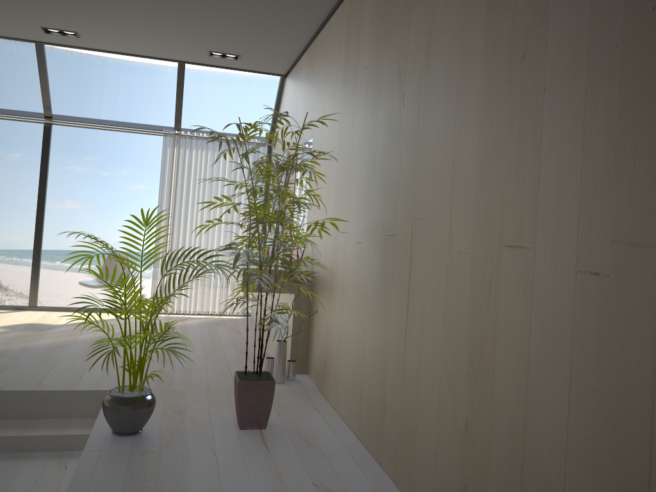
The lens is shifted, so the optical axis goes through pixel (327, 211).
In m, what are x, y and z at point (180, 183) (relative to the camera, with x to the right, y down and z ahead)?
(-1.69, -0.33, 6.50)

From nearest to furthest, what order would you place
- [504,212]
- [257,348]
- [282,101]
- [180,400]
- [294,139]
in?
[504,212], [180,400], [257,348], [294,139], [282,101]

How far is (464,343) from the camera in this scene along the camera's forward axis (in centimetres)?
200

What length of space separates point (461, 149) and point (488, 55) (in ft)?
1.15

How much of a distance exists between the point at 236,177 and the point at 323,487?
15.1ft

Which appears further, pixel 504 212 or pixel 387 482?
pixel 387 482

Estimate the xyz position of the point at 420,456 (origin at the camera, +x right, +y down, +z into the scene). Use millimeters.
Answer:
(371, 980, 2274)

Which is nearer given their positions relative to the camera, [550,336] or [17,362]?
[550,336]

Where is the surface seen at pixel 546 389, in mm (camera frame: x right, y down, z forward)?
(597, 486, 1548)

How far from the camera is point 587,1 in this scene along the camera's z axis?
150 cm

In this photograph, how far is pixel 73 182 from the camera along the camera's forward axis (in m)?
15.7

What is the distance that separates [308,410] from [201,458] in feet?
3.05

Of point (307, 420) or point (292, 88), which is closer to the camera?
point (307, 420)

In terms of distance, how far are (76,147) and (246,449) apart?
14.8 meters

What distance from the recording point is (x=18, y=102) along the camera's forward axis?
14993 millimetres

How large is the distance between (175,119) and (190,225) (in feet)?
4.01

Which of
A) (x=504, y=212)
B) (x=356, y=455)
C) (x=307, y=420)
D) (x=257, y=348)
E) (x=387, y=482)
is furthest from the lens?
(x=257, y=348)

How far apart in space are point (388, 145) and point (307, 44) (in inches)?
100

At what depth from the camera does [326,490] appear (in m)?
2.39

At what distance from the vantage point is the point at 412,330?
2.45m

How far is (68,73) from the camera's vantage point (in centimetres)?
1561

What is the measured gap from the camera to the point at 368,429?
2877mm

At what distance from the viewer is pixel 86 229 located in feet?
51.8
